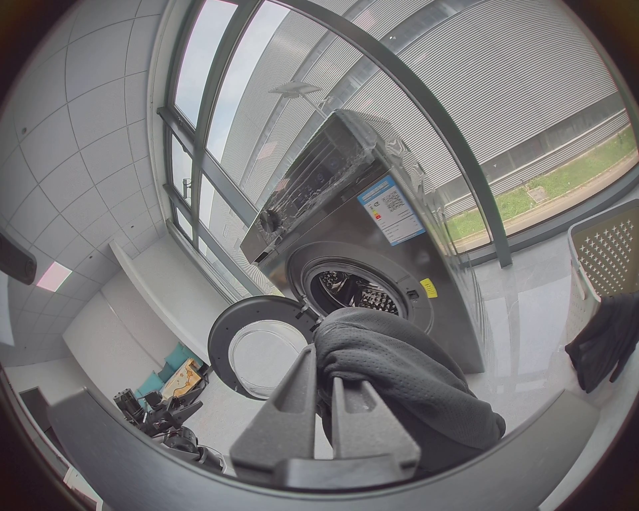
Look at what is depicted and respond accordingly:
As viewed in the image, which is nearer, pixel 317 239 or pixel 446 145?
pixel 317 239

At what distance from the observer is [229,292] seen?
3419 mm

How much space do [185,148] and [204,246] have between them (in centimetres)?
215.7

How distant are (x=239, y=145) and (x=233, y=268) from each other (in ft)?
6.51

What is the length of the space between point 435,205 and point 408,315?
279mm

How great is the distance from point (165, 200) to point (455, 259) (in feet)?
13.60

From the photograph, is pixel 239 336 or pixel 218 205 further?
pixel 218 205

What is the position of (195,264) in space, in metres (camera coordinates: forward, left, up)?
(3.335, 2.761, -0.203)

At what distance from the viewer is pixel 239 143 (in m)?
1.16

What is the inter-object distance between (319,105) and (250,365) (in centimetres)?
124.1

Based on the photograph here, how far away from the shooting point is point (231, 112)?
3.318 feet

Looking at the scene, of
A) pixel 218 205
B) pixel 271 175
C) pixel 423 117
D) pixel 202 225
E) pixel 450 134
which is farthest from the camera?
pixel 202 225

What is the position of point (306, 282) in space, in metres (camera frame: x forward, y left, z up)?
(0.538, 0.043, -0.086)

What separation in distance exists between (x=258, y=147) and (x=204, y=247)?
2777 mm

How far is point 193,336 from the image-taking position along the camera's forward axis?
2.73 meters

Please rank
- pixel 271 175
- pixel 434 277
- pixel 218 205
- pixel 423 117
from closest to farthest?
pixel 434 277, pixel 423 117, pixel 271 175, pixel 218 205

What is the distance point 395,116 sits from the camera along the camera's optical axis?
1.965 ft

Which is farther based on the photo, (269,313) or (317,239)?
(269,313)

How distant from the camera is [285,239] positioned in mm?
443

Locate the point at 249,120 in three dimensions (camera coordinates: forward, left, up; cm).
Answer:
(98.6, 50.2, 96.4)

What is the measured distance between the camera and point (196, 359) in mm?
2471

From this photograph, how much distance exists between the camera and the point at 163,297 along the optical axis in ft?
8.79

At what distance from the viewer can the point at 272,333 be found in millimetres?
555
